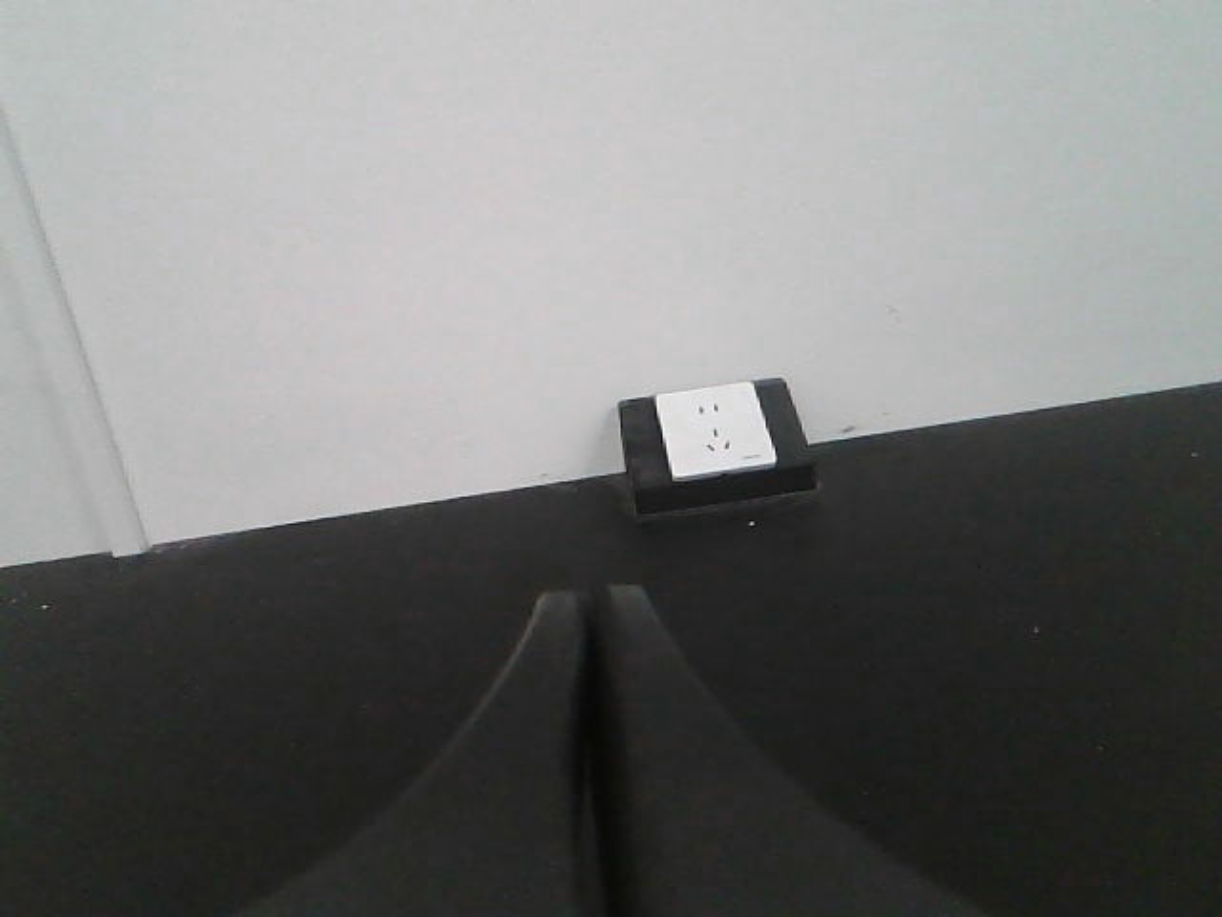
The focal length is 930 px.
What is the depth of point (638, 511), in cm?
74.3
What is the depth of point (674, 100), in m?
0.719
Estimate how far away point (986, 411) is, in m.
0.842
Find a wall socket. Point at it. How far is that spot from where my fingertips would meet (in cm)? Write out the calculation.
Where the fingertips would meet: pixel (599, 647), depth ≈ 12.0 cm
Wall socket: pixel (715, 428), depth ≈ 76.9 cm
Ahead = object depth - fingertip depth = 76.9 - 12.0 = 64.9 cm
Right of the fingertips ≈ 9.7 cm
Down from the fingertips ≈ -1.8 cm
Distance = sqrt(ahead^2 + right^2 + down^2) = sqrt(64.9^2 + 9.7^2 + (-1.8)^2) = 65.6 cm
